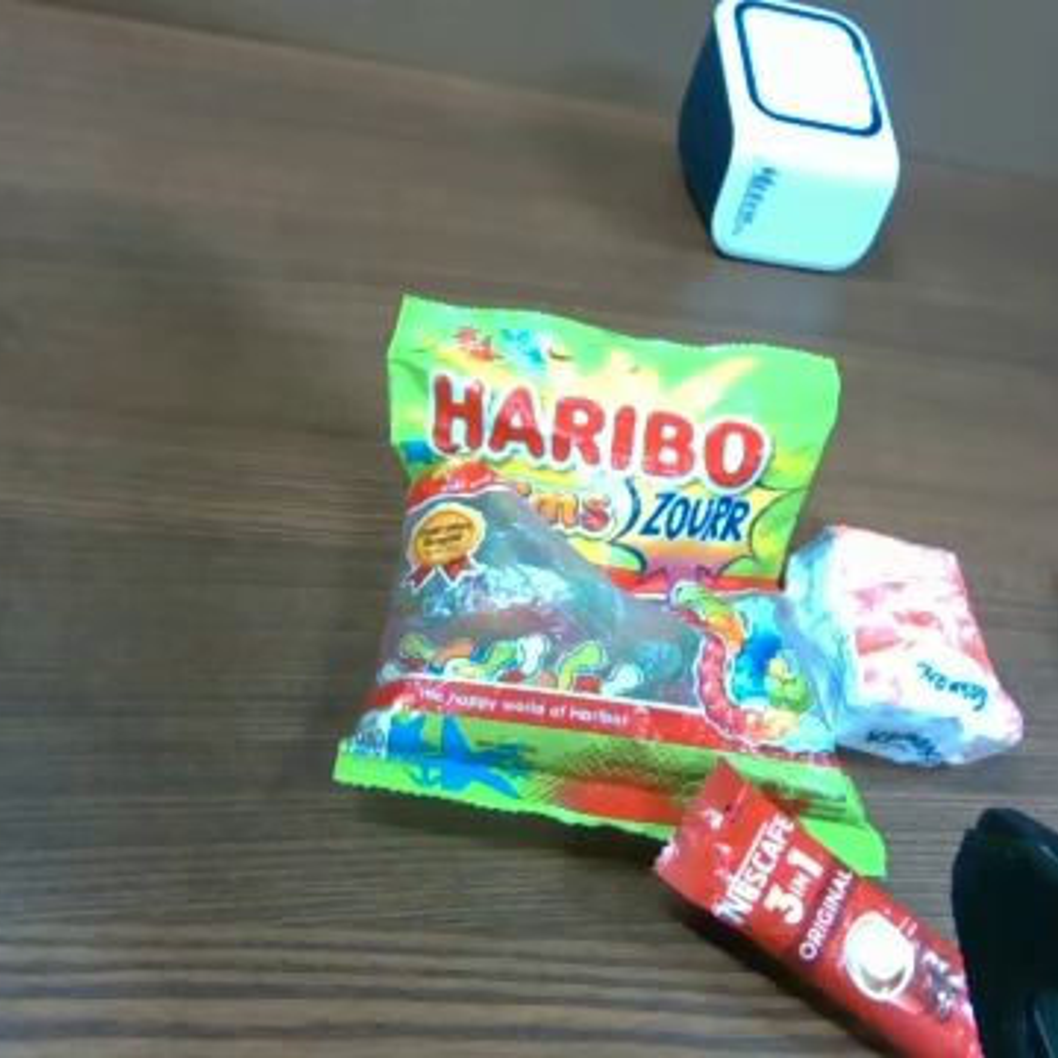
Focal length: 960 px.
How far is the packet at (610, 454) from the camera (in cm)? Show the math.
Physical size: about 13.1 cm
Edge pixels: (393, 422), (806, 483)
Size in the image = sqrt((806 - 393)^2 + (483 - 422)^2) = 417 px
Depth = focal length * physical size / size in the image = 960 * 13.1 / 417 = 30.2 cm
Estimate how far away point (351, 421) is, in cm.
33.9
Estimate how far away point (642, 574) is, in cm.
29.1
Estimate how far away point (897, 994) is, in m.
0.21
